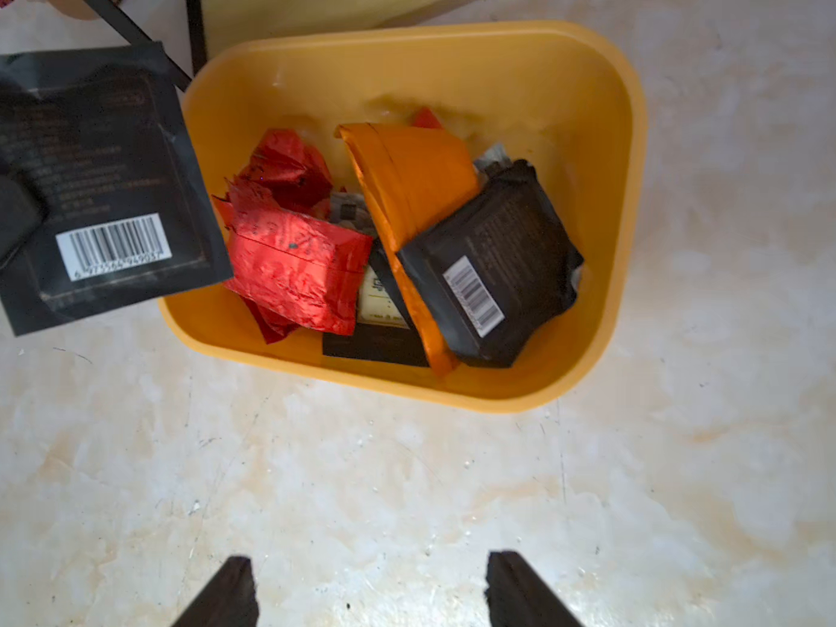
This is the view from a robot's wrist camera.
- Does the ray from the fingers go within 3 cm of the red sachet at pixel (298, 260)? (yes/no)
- No.
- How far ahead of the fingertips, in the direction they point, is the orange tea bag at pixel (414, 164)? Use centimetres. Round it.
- 16 cm.
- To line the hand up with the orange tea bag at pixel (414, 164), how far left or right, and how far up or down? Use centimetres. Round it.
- Right: 2 cm, then up: 8 cm.
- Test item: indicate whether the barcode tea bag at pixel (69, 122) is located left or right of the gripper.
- Left.
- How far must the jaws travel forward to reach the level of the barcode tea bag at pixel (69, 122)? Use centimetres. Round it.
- 10 cm.
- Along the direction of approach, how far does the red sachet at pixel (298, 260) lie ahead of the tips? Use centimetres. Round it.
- 15 cm.
